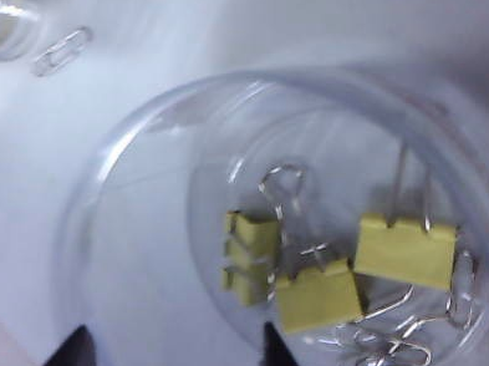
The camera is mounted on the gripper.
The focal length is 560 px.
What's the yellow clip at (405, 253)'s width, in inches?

0.7 inches

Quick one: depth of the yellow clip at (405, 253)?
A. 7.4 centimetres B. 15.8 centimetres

B

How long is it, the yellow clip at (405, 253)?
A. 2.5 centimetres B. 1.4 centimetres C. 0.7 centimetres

A

